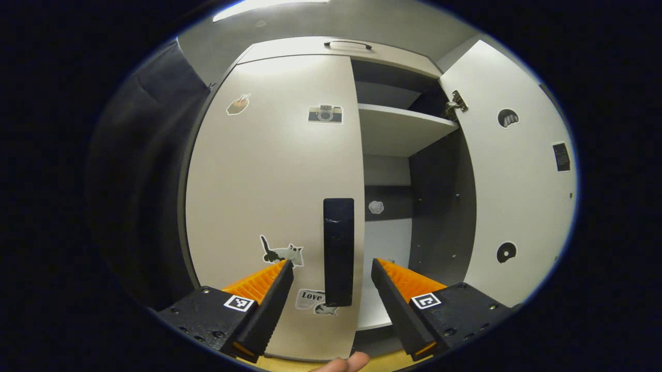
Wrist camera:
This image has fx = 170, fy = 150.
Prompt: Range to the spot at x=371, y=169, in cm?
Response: It's 49.6 cm away.

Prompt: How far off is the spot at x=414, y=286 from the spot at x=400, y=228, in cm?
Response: Best guess: 44.3 cm.

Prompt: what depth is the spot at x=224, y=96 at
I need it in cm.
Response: I'd say 19.4 cm.

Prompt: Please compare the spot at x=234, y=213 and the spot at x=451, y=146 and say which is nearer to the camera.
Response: I'd say the spot at x=234, y=213.

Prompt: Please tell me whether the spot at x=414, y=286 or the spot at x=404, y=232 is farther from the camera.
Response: Looks like the spot at x=404, y=232.

